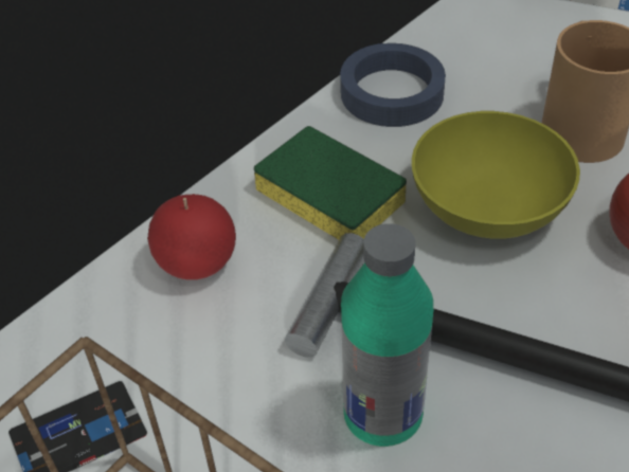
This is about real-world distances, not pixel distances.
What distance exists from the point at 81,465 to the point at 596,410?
367 mm

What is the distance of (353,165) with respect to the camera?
0.803m

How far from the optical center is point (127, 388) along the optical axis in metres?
0.686

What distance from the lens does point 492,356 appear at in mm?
676

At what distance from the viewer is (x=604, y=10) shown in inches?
39.50

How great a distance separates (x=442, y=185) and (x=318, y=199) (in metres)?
0.115

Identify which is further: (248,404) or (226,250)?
(226,250)

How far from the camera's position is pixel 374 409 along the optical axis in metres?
0.611

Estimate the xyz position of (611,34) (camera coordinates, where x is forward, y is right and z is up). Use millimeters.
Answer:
(821, 266, 181)

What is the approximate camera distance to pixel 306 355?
69.7 cm

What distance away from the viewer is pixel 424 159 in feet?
2.622

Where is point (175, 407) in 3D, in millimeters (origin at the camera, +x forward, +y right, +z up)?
(509, -76, -95)

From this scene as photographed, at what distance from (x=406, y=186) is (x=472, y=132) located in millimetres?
85

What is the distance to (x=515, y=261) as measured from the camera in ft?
2.485

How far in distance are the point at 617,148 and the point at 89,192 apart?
1.412 meters
